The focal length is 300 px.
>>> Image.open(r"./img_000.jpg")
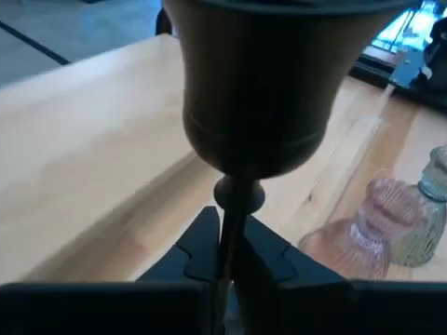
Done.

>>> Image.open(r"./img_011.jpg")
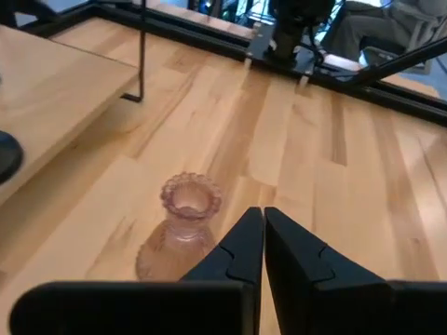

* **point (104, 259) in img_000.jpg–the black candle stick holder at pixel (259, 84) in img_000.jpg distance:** 21cm.
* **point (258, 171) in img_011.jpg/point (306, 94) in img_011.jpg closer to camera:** Point (258, 171) in img_011.jpg.
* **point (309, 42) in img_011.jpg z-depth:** 55cm.
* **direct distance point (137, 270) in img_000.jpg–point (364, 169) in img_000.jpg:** 28cm.
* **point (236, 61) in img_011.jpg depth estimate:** 57cm.
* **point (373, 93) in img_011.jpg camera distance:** 55cm.
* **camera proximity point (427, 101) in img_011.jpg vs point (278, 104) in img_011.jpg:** Point (278, 104) in img_011.jpg.
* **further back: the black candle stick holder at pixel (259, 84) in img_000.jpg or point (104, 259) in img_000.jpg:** Point (104, 259) in img_000.jpg.
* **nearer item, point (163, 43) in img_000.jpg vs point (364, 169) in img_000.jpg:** Point (364, 169) in img_000.jpg.
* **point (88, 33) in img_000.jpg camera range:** 246cm.
